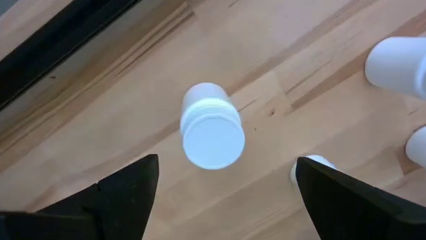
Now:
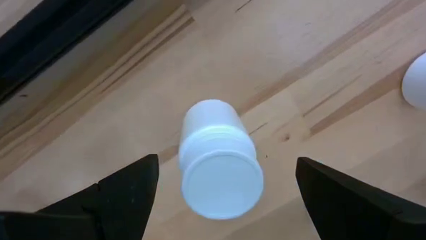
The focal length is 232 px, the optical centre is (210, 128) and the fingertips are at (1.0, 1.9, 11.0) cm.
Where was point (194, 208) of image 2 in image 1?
[193, 161]
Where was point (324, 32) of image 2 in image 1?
[302, 24]
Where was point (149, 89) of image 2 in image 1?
[155, 73]
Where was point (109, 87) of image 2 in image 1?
[121, 72]
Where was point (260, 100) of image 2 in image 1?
[248, 81]
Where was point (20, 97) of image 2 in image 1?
[49, 78]
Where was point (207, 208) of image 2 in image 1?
[203, 159]
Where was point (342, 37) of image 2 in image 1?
[316, 28]
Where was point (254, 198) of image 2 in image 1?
[236, 152]
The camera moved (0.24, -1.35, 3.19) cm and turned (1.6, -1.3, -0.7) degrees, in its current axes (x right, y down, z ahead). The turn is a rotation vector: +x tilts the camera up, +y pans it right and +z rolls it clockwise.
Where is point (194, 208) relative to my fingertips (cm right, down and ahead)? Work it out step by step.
Match in image 1: (193, 161)
Lens distortion: small
With the camera's turn undone = (193, 161) rotated by (-1.6, 1.3, 0.7) degrees = (198, 167)
Shift in y = 167 - 208 = -41 px
Pixels from centre = 167 - 128 = 39 px
Depth = (focal length * move down - pixels from centre * move ahead) / shift = (232 * (-1.35) - 39 * 3.19) / (-41) = (-313.2 - 124.41) / (-41) = -437.61 / (-41) = 10.7 cm
Right of the camera = (x - centre x) * depth / focal length = (194 - 210) * 10.7 / 232 = -0.7 cm
Down from the camera = (y - centre y) * depth / focal length = (208 - 128) * 10.7 / 232 = 3.7 cm
From the fingertips = (right, down, depth) - fingertips = (-0.7, 3.7, 10.7) - (1.0, 1.9, 11.0) = (-1.7, 1.8, -0.3) cm
Between the fingers? maybe
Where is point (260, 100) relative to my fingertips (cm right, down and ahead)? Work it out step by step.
Match in image 1: (248, 81)
Lens distortion: small
With the camera's turn undone = (248, 81) rotated by (-1.6, 1.3, 0.7) degrees = (254, 88)
Shift in y = 88 - 100 = -12 px
Pixels from centre = 88 - 128 = -40 px
Depth = (focal length * move down - pixels from centre * move ahead) / shift = (232 * (-1.35) - (-40) * 3.19) / (-12) = (-313.2 - (-127.6)) / (-12) = -185.6 / (-12) = 15.5 cm
Right of the camera = (x - centre x) * depth / focal length = (260 - 210) * 15.5 / 232 = 3.3 cm
Down from the camera = (y - centre y) * depth / focal length = (100 - 128) * 15.5 / 232 = -1.9 cm
From the fingertips = (right, down, depth) - fingertips = (3.3, -1.9, 15.5) - (1.0, 1.9, 11.0) = (2.3, -3.8, 4.5) cm
Between the fingers? no
